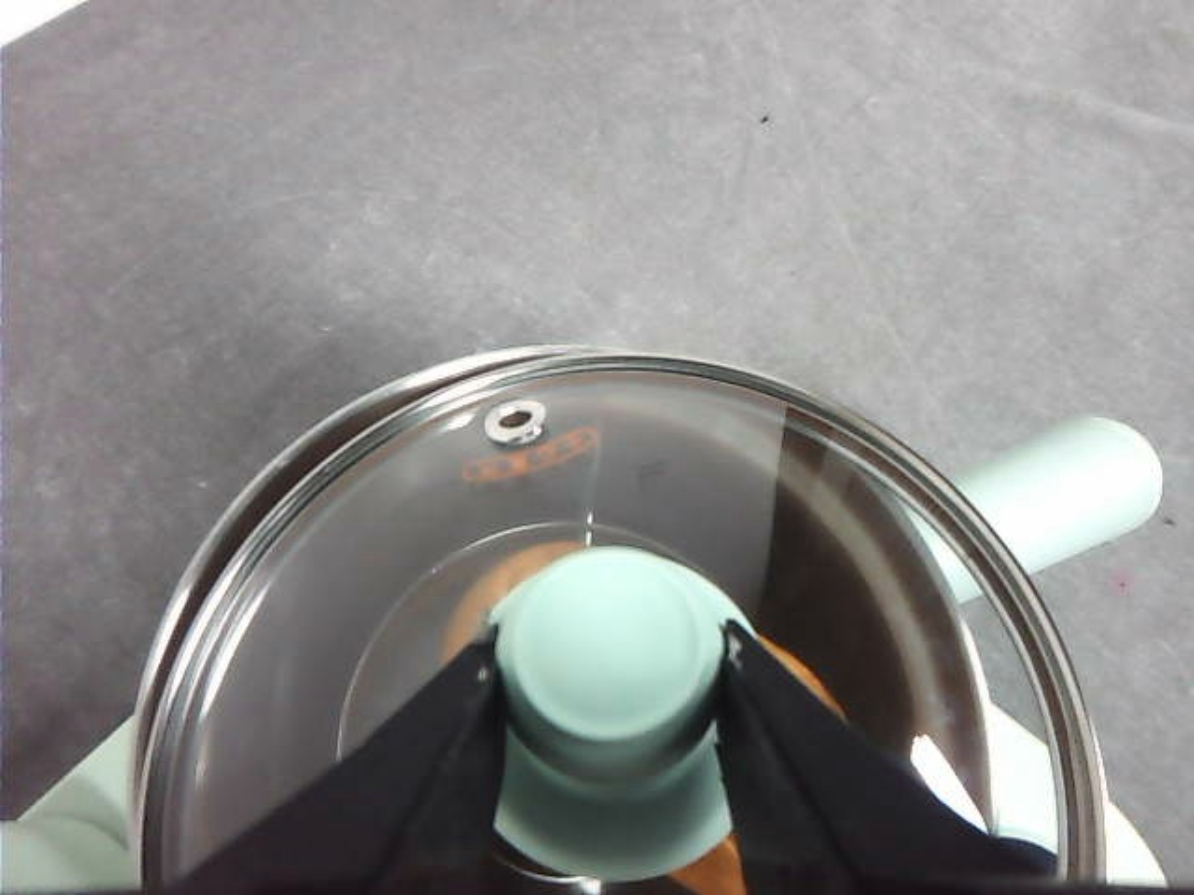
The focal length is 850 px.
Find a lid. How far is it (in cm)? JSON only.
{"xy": [765, 504], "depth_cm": 18.7}
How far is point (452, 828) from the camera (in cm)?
9.2
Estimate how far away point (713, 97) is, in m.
0.42
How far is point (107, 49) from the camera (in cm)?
40.2
